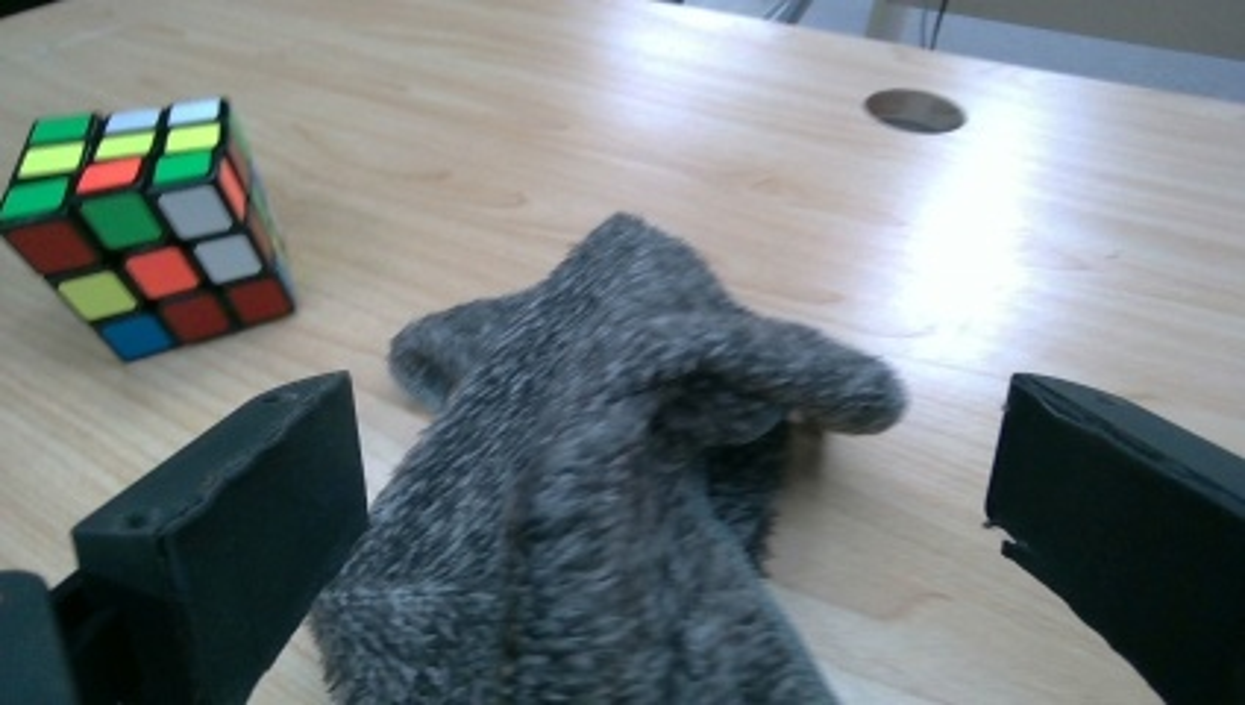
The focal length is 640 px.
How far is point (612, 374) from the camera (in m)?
0.130
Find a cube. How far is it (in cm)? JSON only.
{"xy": [142, 221], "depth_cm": 17.9}
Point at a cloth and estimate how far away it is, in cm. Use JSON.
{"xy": [618, 442], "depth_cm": 12.2}
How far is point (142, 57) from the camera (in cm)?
37.4
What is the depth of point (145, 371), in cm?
20.6
